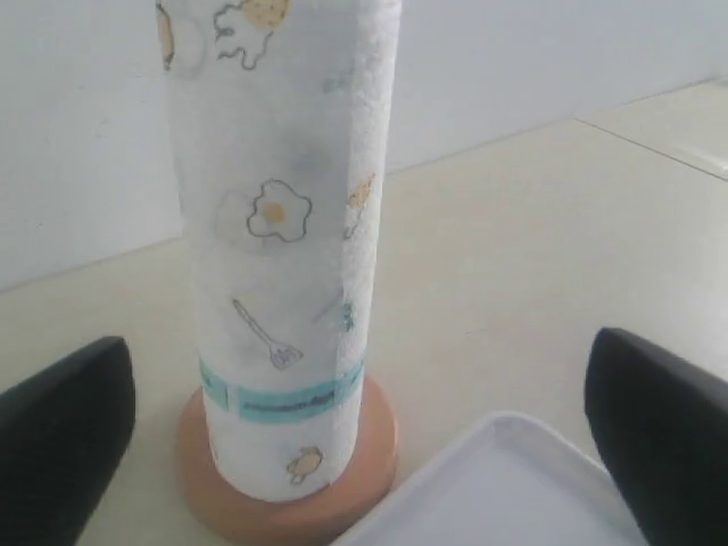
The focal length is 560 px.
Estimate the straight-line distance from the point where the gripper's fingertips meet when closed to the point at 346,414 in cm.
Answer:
16.4

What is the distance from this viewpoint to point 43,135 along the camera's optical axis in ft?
1.29

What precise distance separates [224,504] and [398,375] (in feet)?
0.47

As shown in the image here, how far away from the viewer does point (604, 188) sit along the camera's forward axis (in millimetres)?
634

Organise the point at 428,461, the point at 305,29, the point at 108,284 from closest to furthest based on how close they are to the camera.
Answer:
the point at 305,29, the point at 428,461, the point at 108,284

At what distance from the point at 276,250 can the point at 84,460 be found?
0.11m

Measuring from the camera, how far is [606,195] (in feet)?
2.04

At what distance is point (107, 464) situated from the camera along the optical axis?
0.353 feet

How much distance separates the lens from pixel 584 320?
1.466ft

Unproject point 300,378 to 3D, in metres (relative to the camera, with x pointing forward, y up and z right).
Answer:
(0.240, -0.056, -0.026)

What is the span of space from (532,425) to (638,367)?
27.2 cm

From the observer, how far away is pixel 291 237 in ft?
0.65

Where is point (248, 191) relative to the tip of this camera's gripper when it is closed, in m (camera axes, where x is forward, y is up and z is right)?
(0.068, 0.051, -0.040)

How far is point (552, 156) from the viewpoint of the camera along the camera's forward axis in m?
0.70

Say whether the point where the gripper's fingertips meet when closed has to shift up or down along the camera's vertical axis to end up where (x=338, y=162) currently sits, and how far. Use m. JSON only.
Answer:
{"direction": "up", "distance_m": 0.060}

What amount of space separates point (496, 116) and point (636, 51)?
0.900 feet

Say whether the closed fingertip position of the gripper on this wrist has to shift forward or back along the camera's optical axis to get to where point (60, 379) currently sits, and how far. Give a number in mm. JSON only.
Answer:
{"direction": "back", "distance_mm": 27}

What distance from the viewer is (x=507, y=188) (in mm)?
619

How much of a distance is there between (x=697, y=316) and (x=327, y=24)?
0.43m

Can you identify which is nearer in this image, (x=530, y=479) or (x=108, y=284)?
(x=530, y=479)

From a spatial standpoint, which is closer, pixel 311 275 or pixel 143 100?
pixel 311 275

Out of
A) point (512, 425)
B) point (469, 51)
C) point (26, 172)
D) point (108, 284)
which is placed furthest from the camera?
point (469, 51)

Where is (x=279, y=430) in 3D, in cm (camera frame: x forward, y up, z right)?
(25.5, -8.3, -3.7)

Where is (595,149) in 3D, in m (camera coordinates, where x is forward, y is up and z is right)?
(0.721, 0.125, 0.299)

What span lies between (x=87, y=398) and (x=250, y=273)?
4.32 inches

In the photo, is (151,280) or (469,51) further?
(469,51)

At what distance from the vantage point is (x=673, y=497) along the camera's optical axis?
0.09m
